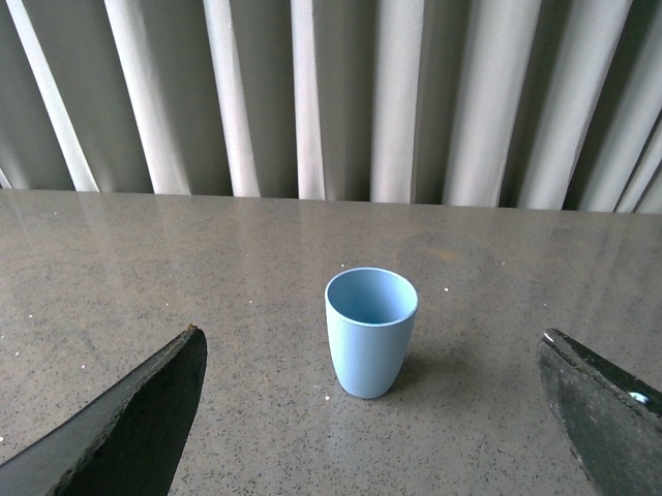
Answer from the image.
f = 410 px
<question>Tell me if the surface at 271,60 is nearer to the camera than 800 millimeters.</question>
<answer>Yes.</answer>
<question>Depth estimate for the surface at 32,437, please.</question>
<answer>345 millimeters.</answer>
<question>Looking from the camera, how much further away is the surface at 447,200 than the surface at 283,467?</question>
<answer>427 millimeters.</answer>
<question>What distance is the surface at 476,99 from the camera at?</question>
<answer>623 millimeters.</answer>
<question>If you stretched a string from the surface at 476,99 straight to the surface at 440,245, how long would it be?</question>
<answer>229 millimeters.</answer>
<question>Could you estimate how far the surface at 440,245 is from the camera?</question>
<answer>615 millimeters.</answer>
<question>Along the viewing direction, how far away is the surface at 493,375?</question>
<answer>402 millimeters.</answer>
